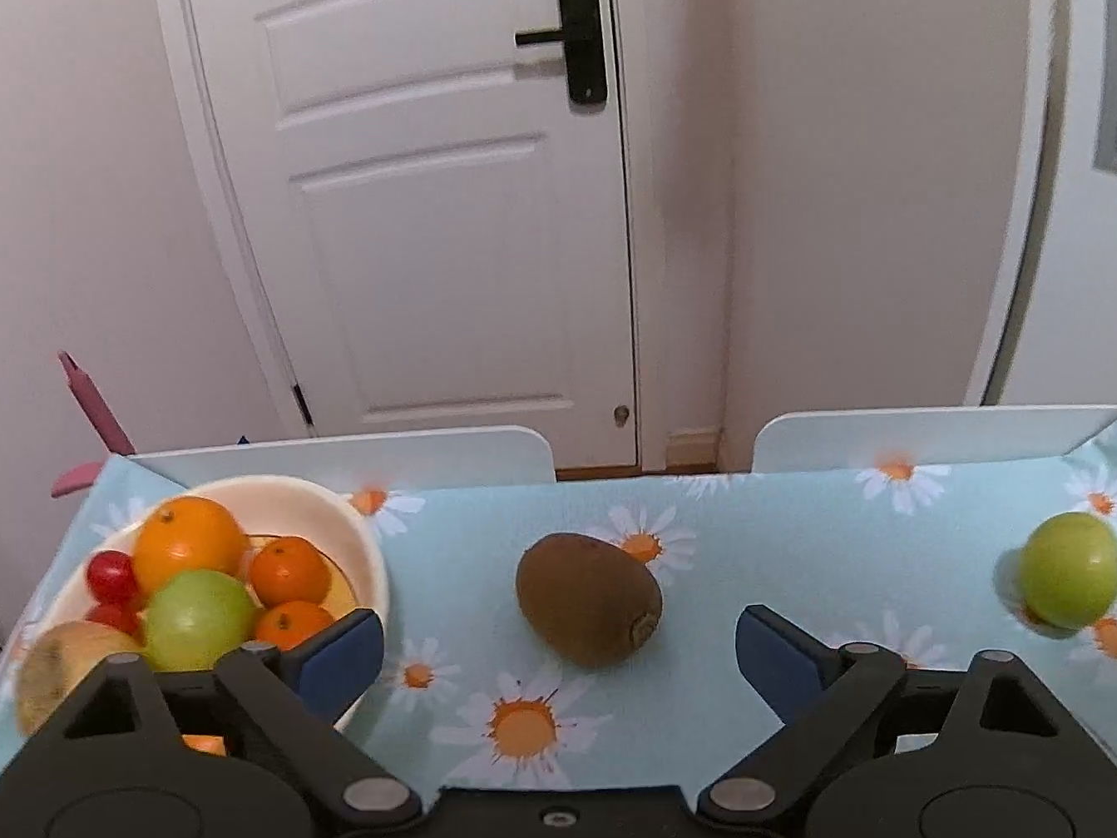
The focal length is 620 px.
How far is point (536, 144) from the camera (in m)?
0.977
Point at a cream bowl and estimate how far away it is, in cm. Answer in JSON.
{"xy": [357, 540], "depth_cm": 26.6}
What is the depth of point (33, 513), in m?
0.622
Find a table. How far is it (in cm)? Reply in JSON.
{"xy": [818, 548], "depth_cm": 27.6}
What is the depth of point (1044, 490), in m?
0.282
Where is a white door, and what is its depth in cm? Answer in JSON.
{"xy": [436, 173], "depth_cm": 101.5}
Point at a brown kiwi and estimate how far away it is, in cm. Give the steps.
Position in the image: (590, 600)
Edges: (542, 641), (630, 552)
Size in the image = sqrt((630 - 542)**2 + (641 - 552)**2) = 125 px
Physical size ~ 5.0 cm
Depth = focal length * physical size / size in the image = 620 * 5.0 / 125 = 24.8 cm
